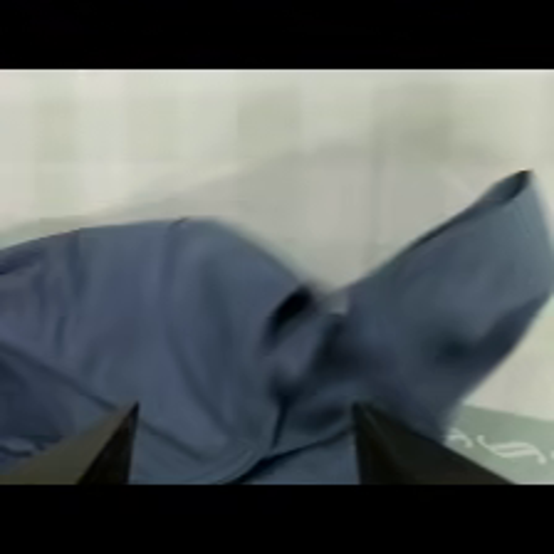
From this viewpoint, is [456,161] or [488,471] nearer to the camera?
[488,471]

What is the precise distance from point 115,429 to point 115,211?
0.25 metres

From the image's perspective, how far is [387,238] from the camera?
31.8 cm

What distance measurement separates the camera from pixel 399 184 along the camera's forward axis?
304 mm

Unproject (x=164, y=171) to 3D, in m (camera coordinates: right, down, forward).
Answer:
(-0.049, -0.088, 0.365)

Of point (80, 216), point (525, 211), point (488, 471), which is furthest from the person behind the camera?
point (80, 216)

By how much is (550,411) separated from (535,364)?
26 mm

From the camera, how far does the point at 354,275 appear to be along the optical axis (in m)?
0.33

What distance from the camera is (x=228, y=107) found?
1.098 feet

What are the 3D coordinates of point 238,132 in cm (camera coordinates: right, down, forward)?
(-0.1, -10.4, 33.6)

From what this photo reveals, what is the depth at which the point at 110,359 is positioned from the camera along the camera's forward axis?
36.4 cm

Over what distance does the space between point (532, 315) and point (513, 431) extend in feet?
0.21

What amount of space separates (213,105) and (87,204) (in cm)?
12.0

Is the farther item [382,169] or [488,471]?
[382,169]

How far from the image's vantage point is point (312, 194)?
0.33 m

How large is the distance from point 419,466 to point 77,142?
0.33 m

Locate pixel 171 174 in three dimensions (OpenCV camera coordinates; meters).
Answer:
(-0.044, -0.086, 0.363)

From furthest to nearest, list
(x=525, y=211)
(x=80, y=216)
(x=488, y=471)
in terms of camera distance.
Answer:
(x=80, y=216) → (x=525, y=211) → (x=488, y=471)

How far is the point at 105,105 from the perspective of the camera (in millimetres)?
371

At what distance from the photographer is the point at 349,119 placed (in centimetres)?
30.7

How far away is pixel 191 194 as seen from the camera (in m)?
0.36

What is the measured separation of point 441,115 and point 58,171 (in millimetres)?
259
